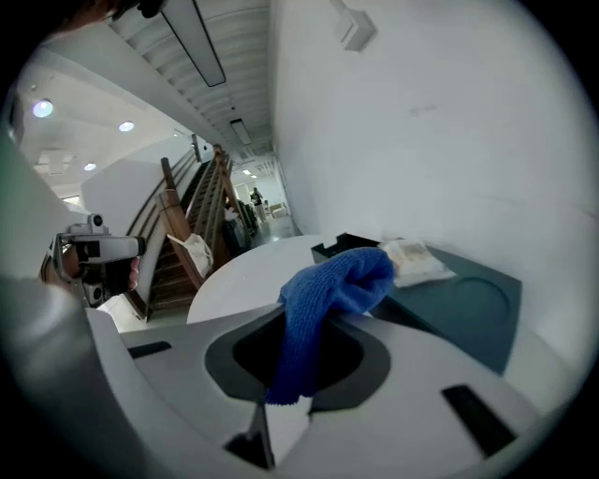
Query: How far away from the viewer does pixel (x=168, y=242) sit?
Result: It's 2.10 m away.
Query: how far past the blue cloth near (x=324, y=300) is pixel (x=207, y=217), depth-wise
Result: 1.72 m more distance.
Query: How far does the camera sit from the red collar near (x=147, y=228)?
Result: I don't see the red collar anywhere in the frame.
